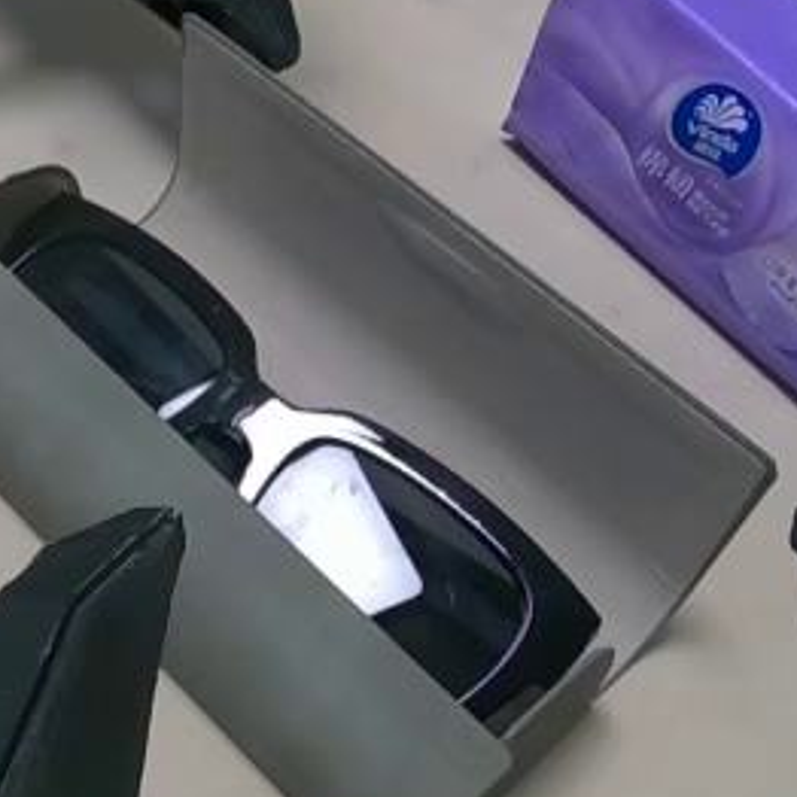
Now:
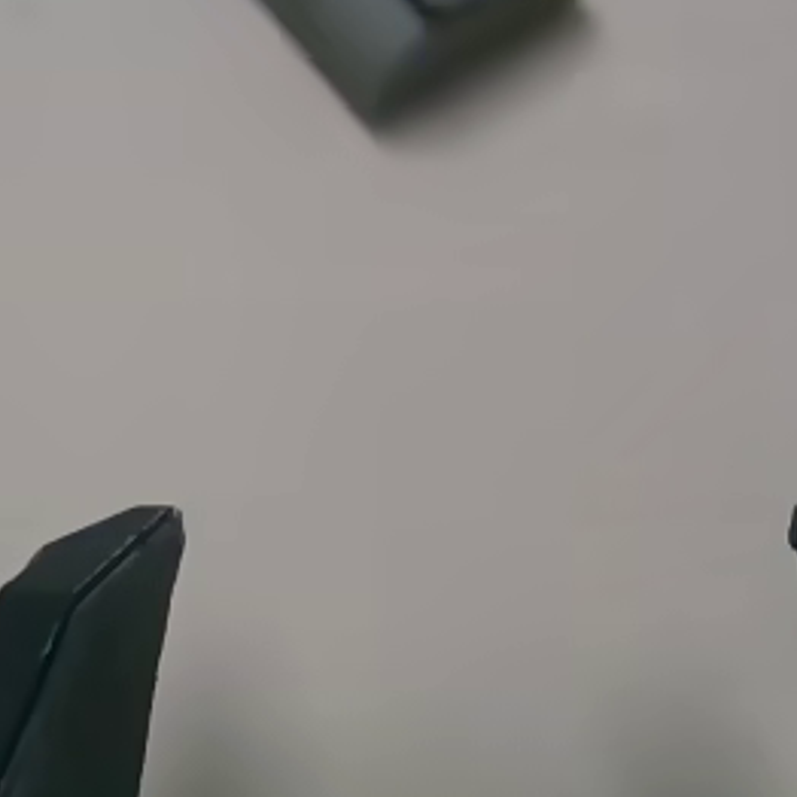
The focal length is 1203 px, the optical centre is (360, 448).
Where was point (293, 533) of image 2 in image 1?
out of view
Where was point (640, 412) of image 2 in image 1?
out of view
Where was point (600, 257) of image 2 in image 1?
out of view
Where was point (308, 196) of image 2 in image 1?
out of view
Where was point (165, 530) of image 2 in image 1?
on the gripper
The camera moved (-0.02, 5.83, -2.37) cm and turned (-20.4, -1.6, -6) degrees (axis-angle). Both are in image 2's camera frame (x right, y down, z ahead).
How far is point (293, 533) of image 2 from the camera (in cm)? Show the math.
Match in image 1: out of view, so can't triangulate
Estimated depth ~ 19.1 cm
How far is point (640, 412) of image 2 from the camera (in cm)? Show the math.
Match in image 1: out of view, so can't triangulate
Estimated depth ~ 21.8 cm
